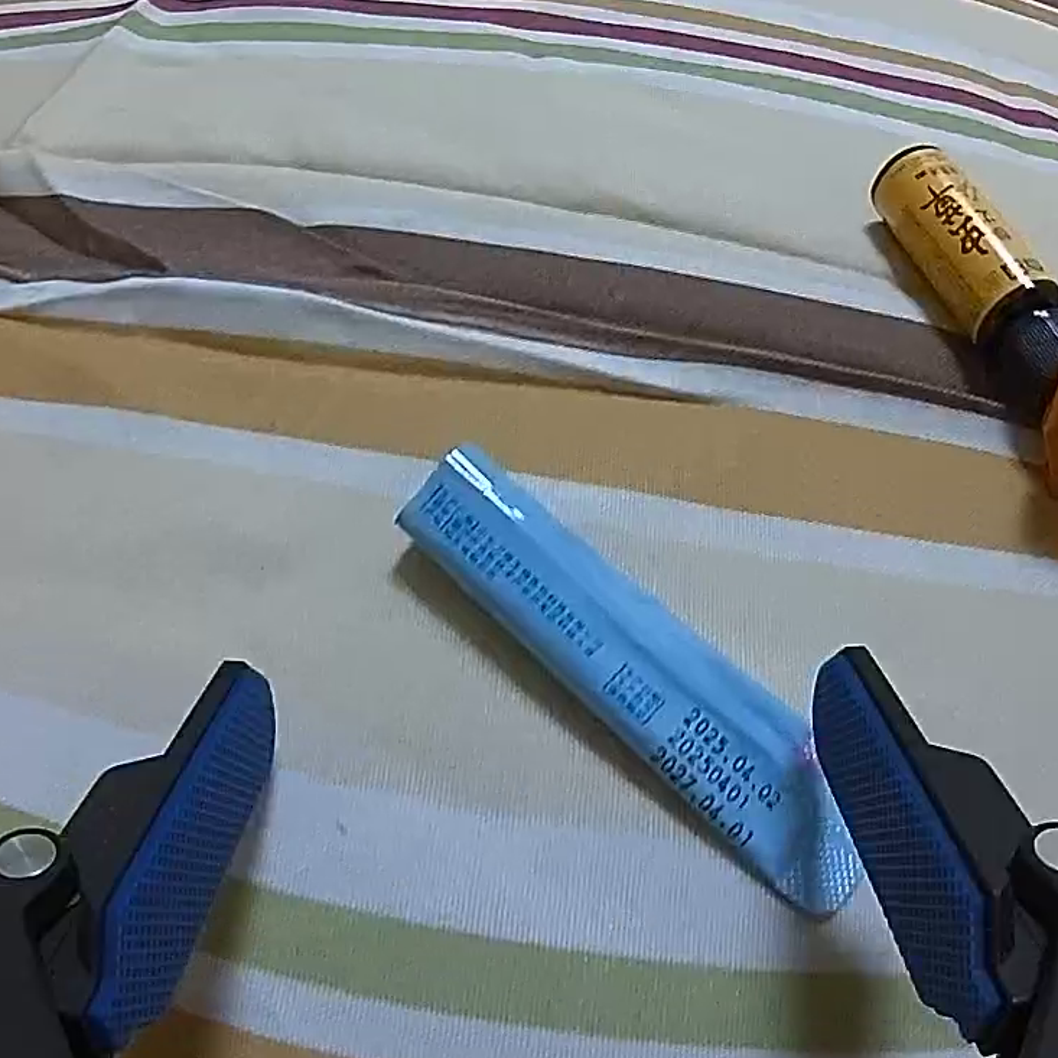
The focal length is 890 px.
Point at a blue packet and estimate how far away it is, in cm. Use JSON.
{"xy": [726, 744], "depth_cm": 12.0}
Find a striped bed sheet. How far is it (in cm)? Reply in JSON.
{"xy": [36, 354], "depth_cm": 16.3}
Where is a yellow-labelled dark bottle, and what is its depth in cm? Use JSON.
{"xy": [943, 223], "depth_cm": 18.1}
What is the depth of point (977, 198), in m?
0.181
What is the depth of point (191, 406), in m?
0.157
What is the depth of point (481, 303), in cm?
17.7
